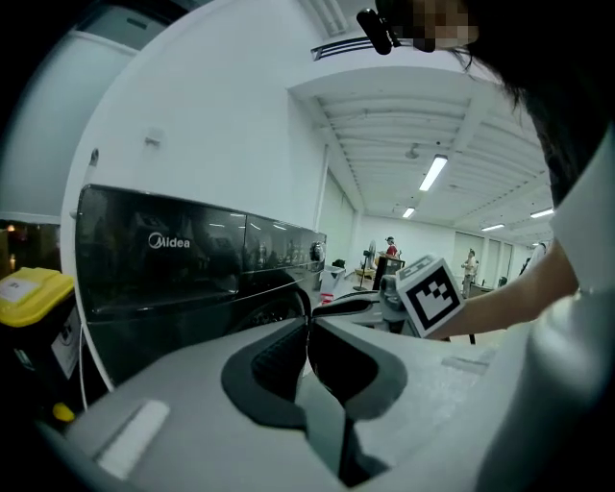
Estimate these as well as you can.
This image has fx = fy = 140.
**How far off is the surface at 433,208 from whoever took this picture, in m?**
3.570 meters.

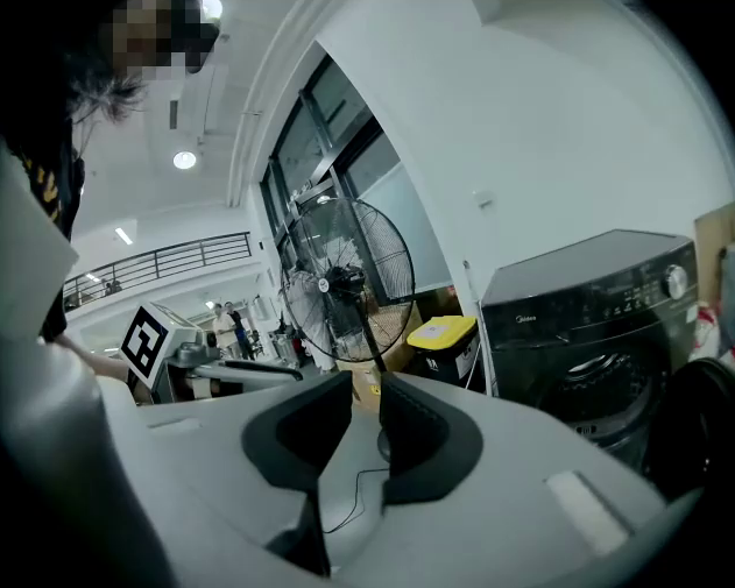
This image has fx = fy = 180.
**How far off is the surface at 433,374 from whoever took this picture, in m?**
1.102 meters.

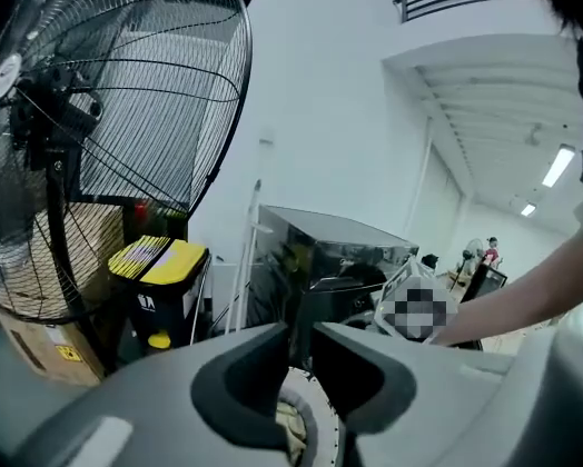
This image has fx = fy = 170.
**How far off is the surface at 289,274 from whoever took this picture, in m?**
0.457 meters.

